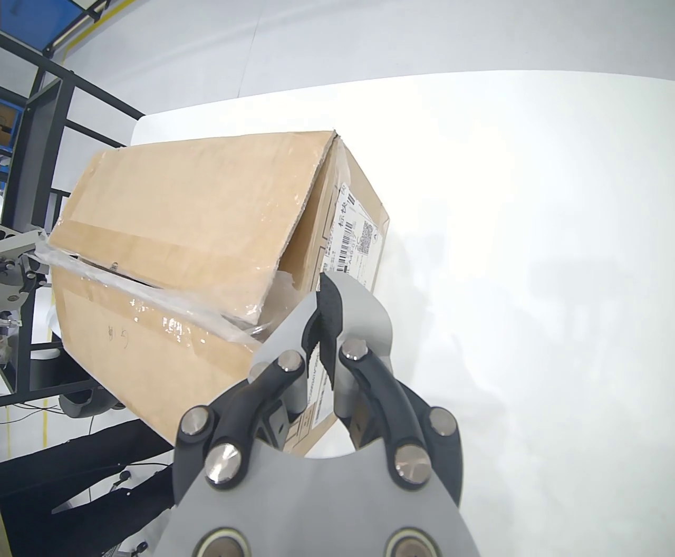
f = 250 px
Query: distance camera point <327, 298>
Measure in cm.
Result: 10.6 cm
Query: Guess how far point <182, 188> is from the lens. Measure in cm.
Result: 18.4 cm
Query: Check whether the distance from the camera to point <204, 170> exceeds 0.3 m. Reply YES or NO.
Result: NO
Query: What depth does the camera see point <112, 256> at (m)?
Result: 0.196 m
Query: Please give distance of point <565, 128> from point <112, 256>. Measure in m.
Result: 0.420 m
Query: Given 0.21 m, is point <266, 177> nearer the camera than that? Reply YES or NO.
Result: YES
